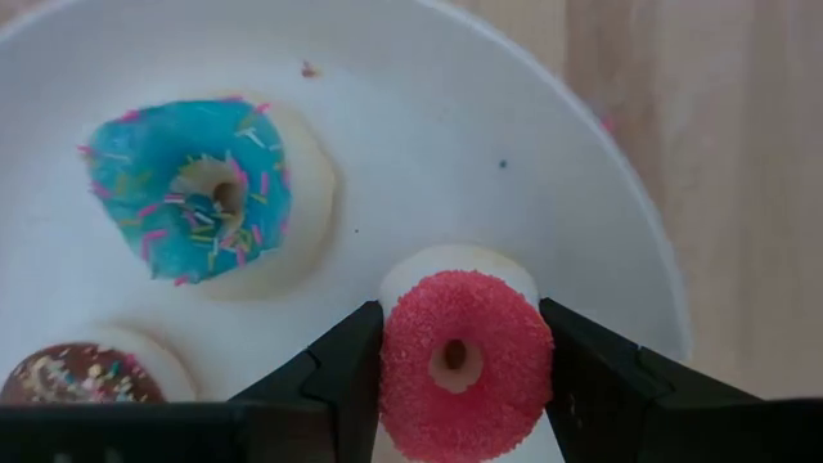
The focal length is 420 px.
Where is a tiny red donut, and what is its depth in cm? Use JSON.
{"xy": [455, 428], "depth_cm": 8.6}
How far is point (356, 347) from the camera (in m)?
0.08
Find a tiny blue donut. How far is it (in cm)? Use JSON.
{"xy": [187, 158], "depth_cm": 9.1}
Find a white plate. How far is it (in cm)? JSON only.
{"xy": [432, 102], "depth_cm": 9.8}
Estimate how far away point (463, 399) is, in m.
0.09
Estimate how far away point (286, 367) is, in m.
0.07
